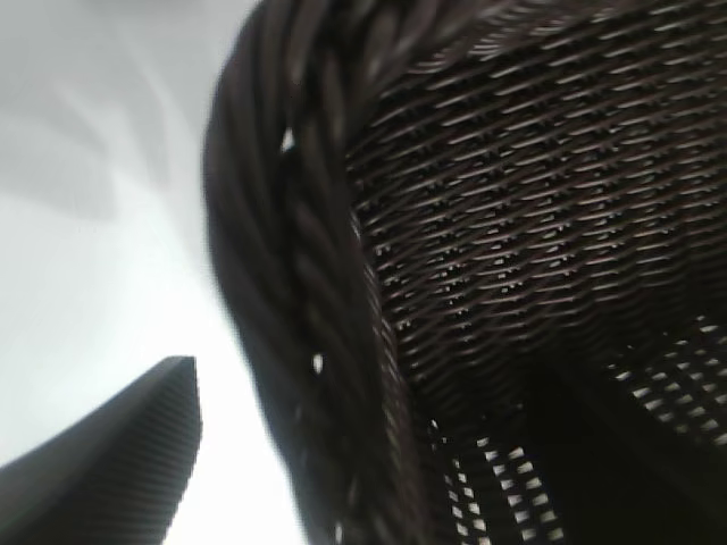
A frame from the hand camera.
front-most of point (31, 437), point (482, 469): Point (31, 437).
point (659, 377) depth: 25.0 cm.
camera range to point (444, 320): 22.8 cm.
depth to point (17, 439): 18.9 cm.
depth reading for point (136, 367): 19.5 cm.
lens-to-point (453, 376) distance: 23.7 cm.
